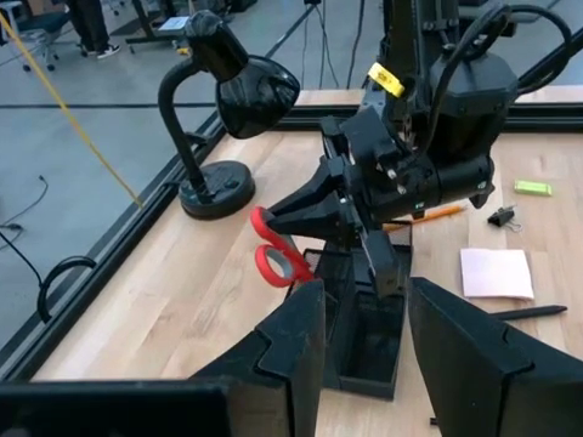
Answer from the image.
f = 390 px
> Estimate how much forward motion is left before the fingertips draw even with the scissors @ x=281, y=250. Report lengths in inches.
8.6
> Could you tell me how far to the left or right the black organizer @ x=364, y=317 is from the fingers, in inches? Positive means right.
1.3
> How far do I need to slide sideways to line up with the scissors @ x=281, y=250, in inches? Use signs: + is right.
-2.0
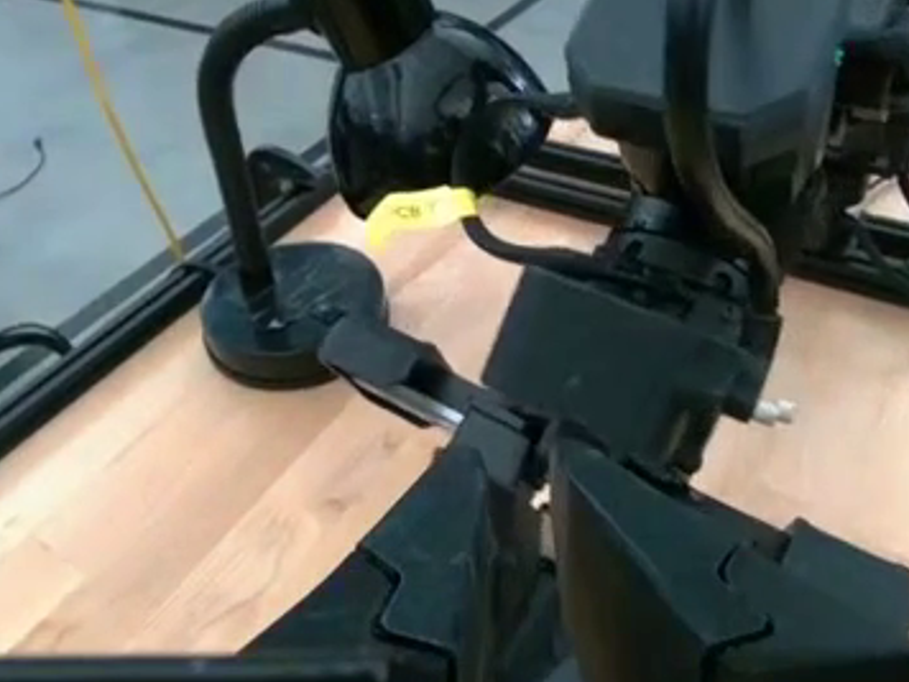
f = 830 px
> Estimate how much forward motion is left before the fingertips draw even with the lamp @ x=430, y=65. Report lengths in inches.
13.4
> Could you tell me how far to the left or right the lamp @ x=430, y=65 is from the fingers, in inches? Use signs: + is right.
-0.5
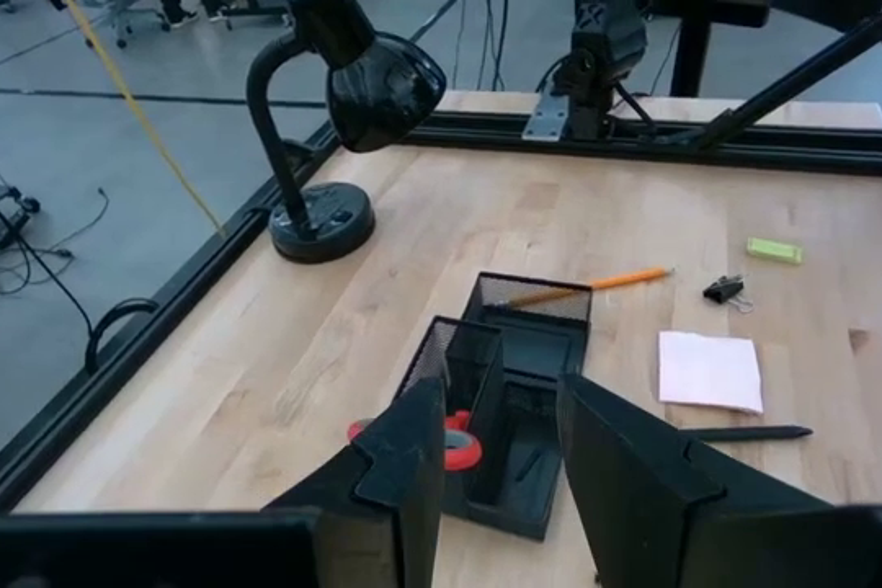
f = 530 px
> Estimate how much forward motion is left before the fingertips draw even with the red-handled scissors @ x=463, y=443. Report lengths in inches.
5.6
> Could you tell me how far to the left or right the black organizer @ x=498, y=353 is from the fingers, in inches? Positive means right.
1.0
